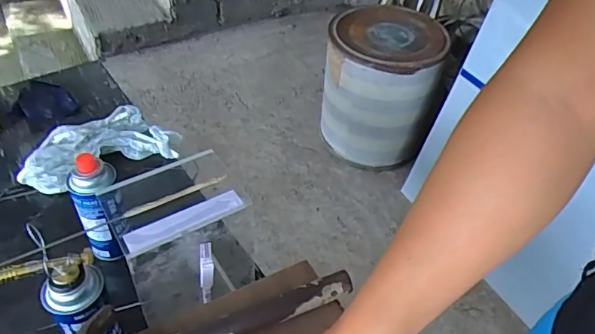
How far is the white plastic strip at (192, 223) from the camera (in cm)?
56.6
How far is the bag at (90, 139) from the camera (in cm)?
92.3
